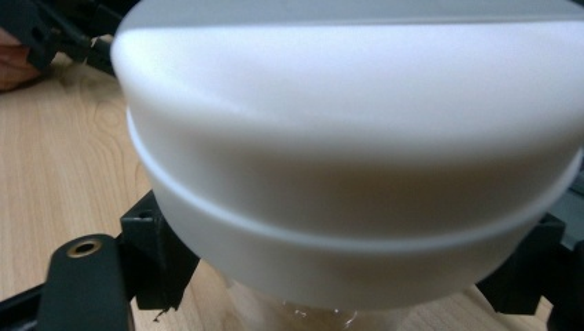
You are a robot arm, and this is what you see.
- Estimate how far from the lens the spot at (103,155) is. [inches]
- About 7.9 in
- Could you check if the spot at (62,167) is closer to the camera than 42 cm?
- Yes
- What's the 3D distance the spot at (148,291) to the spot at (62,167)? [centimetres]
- About 16.8 cm
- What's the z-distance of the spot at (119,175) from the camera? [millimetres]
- About 186 mm
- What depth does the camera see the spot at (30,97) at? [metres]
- About 0.258 m
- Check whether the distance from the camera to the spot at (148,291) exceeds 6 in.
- No
